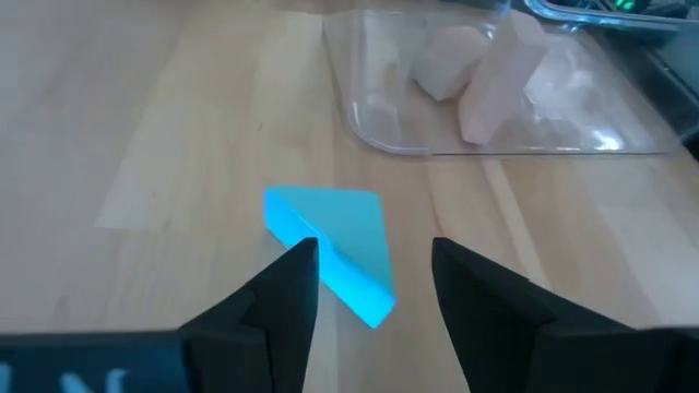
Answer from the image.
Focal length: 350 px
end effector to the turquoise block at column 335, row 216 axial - 20mm.
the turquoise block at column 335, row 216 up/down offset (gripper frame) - Up 5mm.
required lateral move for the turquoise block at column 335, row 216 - Left.
